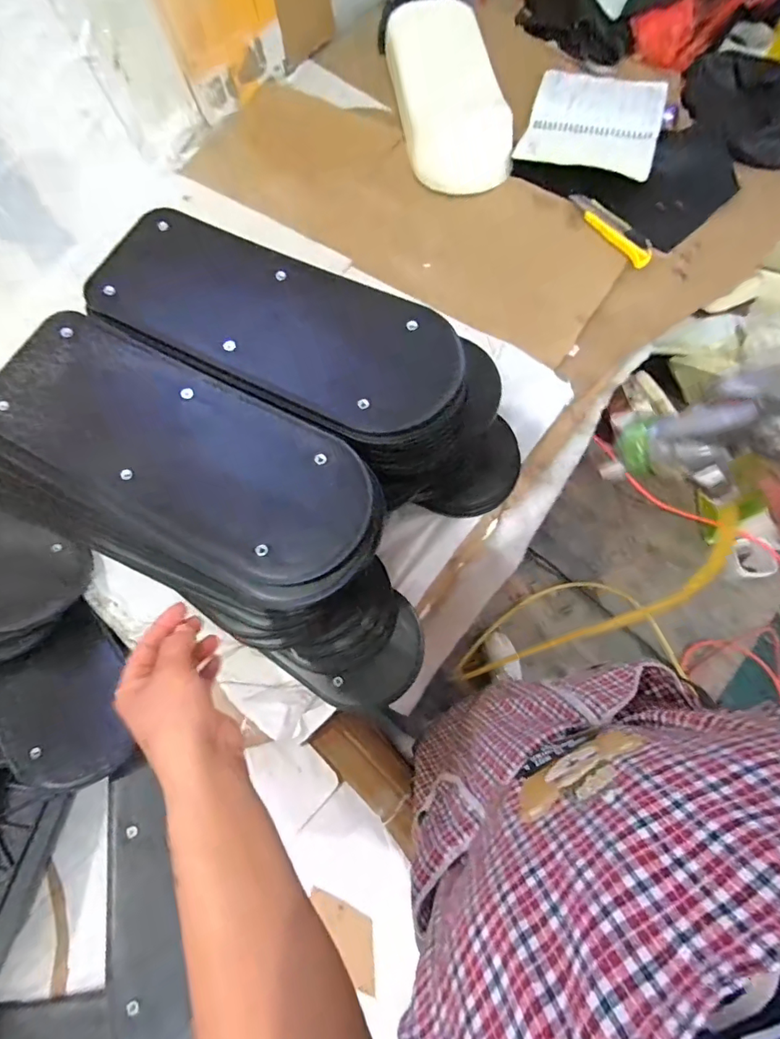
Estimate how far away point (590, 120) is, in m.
0.793
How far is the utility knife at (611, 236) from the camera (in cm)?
74.0
